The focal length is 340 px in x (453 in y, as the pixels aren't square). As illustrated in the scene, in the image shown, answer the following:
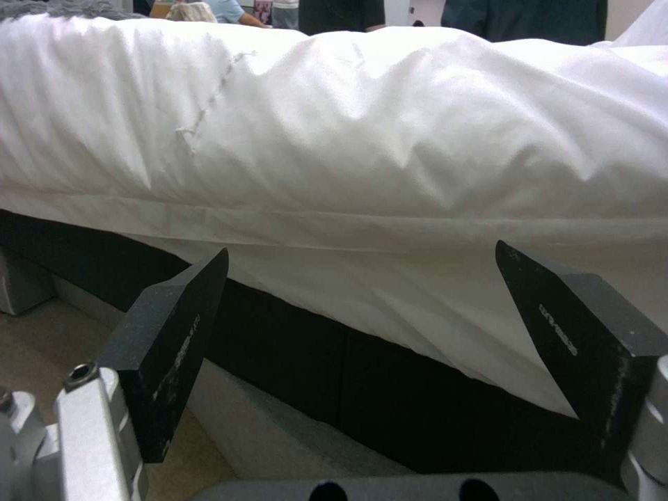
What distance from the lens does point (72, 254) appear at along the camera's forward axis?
1.999 ft

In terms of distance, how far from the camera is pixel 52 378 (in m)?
0.730

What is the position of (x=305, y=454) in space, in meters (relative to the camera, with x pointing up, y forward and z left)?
(-0.195, 0.430, 0.038)

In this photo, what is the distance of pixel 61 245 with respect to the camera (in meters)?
0.619

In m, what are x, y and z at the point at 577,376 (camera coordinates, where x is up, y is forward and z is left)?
(-0.027, 0.096, -0.070)

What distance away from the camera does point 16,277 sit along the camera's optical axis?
861 millimetres

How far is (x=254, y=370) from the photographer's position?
0.443 meters

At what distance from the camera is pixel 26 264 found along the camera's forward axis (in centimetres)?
86.0

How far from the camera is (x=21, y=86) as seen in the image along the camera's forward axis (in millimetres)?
484

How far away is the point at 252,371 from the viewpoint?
17.59 inches

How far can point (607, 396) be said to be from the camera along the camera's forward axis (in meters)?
0.085
